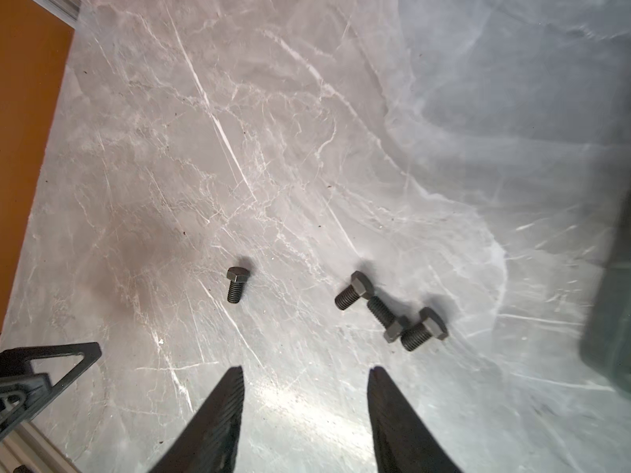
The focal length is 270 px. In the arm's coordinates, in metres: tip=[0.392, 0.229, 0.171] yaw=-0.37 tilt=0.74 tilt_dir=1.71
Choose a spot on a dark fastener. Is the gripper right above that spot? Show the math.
Dark fastener: at (359, 289)
Going straight down, the gripper lands at: (374, 318)
Gap right in the image ≈ -0.007 m
Gap up in the image ≈ 0.024 m
Image right, in the arm's axes = (cos(yaw), sin(yaw)) = (cos(-0.37), sin(-0.37)) = (0.932, -0.362)
Image up, in the arm's axes = (-sin(yaw), cos(yaw)) = (0.362, 0.932)
Move = gap right * image right + gap up * image up = -0.007 * (0.932, -0.362) + 0.024 * (0.362, 0.932) = (0.002, 0.025) m
Target = tip + move = (0.392, 0.229) + (0.002, 0.025) = (0.394, 0.254) m
Length of the move = sqrt(0.002^2 + 0.025^2) = 0.025 m
Lined up (within 0.02 m)? 0.025 >= 0.02, so no
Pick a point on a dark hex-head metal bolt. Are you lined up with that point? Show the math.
Dark hex-head metal bolt: at (430, 327)
Going straight down, the gripper lands at: (374, 318)
Gap right in the image ≈ 0.044 m
Gap up in the image ≈ -0.001 m
Image right, in the arm's axes = (cos(yaw), sin(yaw)) = (cos(-0.37), sin(-0.37)) = (0.932, -0.362)
Image up, in the arm's axes = (-sin(yaw), cos(yaw)) = (0.362, 0.932)
Move = gap right * image right + gap up * image up = 0.044 * (0.932, -0.362) + (-0.001) * (0.362, 0.932) = (0.041, -0.017) m
Target = tip + move = (0.392, 0.229) + (0.041, -0.017) = (0.433, 0.212) m
Length of the move = sqrt(0.041^2 + (-0.017)^2) = 0.044 m
Lined up (within 0.02 m)? 0.044 >= 0.02, so no
